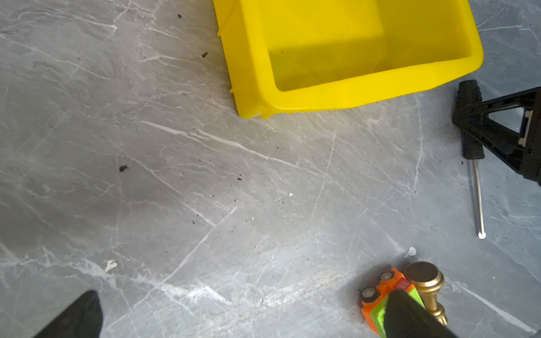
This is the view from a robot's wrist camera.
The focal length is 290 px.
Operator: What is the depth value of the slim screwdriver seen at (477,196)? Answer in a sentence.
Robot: The camera is separated from the slim screwdriver seen at (477,196) by 312 mm.
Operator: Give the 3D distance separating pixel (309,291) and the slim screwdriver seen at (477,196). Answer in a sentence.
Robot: Measured point to point, pixel (309,291) and the slim screwdriver seen at (477,196) are 202 mm apart.
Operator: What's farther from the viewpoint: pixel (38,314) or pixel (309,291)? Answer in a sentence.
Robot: For pixel (38,314) versus pixel (309,291), the deeper object is pixel (309,291).
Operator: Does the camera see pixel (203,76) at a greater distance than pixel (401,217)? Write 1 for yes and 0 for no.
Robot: 0
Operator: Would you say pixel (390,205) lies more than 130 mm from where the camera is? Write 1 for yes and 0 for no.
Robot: 1
